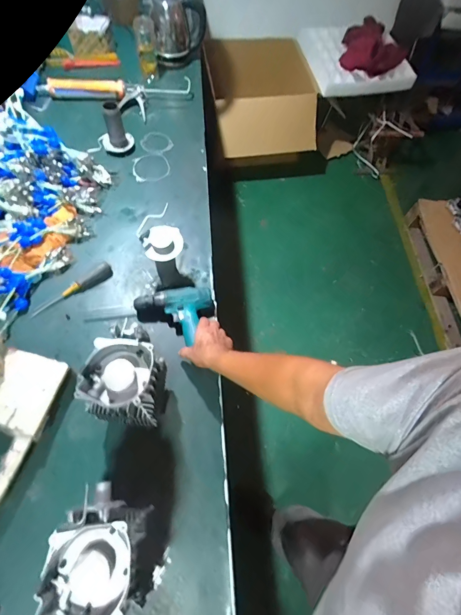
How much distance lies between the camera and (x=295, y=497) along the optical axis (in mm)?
1291

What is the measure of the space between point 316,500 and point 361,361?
0.62 metres

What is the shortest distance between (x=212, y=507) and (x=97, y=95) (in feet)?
4.47

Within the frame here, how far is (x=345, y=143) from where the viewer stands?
2.25m

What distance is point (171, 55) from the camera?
52.31 inches

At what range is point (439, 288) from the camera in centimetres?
164.8

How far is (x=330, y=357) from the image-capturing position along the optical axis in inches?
61.58

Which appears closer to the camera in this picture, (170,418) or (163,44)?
(170,418)

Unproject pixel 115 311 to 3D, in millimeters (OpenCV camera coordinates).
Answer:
(-285, 10, 808)

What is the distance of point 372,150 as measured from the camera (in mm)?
2228

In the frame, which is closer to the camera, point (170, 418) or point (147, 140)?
point (170, 418)

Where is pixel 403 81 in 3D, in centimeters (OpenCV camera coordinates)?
(105.0, -137.0, 198.3)

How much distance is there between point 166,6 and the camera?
3.886 ft

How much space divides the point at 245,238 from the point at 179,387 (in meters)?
1.40

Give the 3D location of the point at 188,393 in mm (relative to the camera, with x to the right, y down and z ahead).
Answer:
(-95, 194, 736)

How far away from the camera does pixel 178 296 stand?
78.7cm

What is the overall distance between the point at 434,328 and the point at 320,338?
0.60 meters

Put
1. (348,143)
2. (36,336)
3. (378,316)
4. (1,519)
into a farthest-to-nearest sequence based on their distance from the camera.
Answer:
(348,143) > (378,316) > (36,336) > (1,519)

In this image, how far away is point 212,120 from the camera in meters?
1.76

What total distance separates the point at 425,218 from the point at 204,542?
6.364ft

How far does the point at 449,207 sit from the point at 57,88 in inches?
75.51

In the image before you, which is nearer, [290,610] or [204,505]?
[204,505]

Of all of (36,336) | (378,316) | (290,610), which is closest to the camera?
(36,336)
